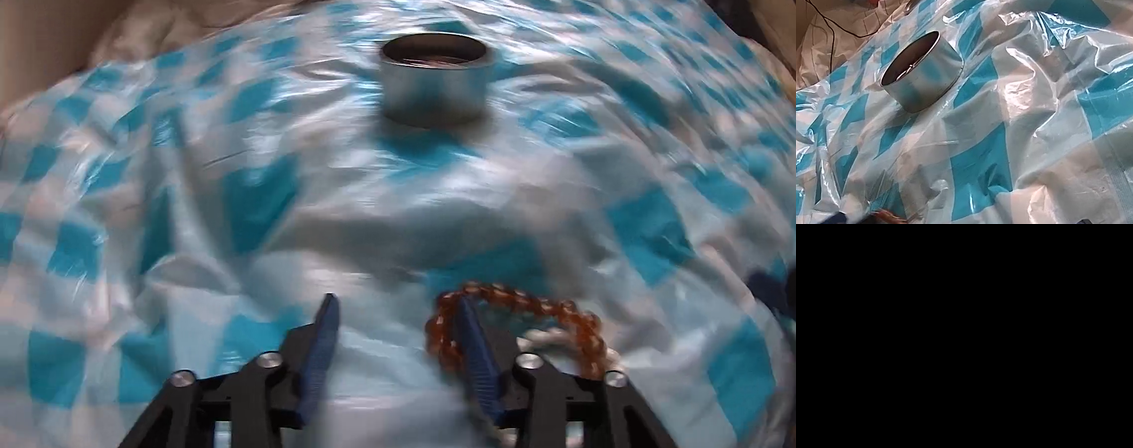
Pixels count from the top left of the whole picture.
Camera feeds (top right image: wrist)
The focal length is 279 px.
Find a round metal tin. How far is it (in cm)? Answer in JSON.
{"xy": [923, 77], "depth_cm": 30.3}
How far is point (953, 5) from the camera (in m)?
0.43
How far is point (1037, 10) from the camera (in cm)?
23.5
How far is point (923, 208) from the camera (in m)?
0.21
